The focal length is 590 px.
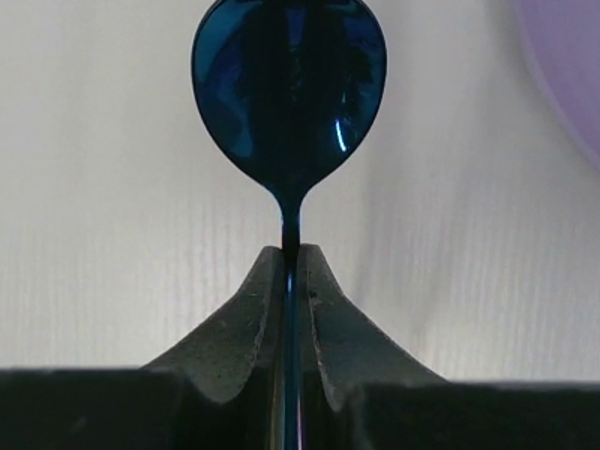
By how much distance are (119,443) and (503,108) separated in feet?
0.607

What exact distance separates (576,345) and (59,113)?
0.221 meters

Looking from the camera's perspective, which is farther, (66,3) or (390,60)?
(66,3)

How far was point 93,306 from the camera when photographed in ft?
0.841

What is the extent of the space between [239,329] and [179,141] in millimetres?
153

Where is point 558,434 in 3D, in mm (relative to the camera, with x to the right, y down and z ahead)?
(14, 11, 33)

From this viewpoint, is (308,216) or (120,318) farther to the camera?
(120,318)

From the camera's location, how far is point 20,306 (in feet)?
0.885

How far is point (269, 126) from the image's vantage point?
0.128 meters

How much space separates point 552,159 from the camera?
0.190 metres

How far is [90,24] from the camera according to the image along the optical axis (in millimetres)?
240

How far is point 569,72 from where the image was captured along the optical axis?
0.172 meters

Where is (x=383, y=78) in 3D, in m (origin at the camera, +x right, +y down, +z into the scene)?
(0.018, -0.032, 0.126)

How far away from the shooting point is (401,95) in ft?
0.662

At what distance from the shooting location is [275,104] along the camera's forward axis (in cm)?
12.6

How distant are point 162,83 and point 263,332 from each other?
16.6 centimetres

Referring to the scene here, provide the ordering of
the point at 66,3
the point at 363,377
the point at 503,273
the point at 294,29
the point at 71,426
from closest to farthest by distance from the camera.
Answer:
the point at 71,426
the point at 363,377
the point at 294,29
the point at 503,273
the point at 66,3

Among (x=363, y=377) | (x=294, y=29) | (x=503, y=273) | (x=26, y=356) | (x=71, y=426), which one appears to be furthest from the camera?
(x=26, y=356)

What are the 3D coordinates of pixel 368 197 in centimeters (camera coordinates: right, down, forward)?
(2.5, -1.0, 21.2)

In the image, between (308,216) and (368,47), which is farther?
(308,216)

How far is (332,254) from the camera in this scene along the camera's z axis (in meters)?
0.219

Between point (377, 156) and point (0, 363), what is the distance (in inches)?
7.91

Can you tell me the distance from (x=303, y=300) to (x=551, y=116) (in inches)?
4.89
